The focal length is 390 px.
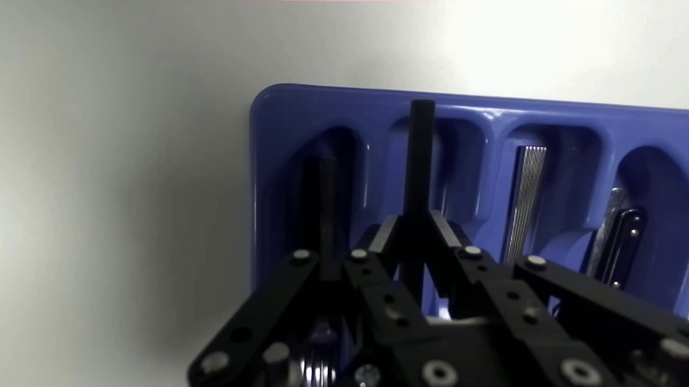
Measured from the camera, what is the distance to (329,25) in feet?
0.844

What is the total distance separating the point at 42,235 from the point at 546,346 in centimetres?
35.1

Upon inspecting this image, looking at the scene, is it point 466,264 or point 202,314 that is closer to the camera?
point 466,264

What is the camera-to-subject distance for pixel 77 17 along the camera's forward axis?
261 millimetres

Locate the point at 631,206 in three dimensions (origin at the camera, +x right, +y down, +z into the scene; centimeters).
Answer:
(19.6, 0.7, 26.9)

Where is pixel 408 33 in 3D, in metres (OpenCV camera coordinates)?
(0.042, -0.106, 0.257)

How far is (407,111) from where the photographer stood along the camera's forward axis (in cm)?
22.3

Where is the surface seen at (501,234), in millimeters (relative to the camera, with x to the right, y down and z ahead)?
(110, 28, 278)

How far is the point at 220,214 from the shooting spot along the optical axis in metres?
0.293

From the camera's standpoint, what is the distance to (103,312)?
0.316 m

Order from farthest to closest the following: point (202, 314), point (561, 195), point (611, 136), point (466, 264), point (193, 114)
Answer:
1. point (202, 314)
2. point (193, 114)
3. point (561, 195)
4. point (611, 136)
5. point (466, 264)

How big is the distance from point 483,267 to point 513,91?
18.5 cm

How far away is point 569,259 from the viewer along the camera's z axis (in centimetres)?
27.9

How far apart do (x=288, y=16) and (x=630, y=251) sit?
0.279 metres

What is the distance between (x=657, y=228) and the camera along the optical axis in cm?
25.7

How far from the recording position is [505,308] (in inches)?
3.63

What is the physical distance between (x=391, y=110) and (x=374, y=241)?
100 mm

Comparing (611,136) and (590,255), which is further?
(590,255)

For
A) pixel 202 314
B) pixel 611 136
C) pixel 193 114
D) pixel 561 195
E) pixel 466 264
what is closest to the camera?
pixel 466 264

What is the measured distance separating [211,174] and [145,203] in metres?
0.056

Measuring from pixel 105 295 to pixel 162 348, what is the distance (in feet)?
0.203

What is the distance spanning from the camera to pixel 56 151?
0.933 ft

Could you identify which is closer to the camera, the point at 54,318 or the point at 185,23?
the point at 185,23
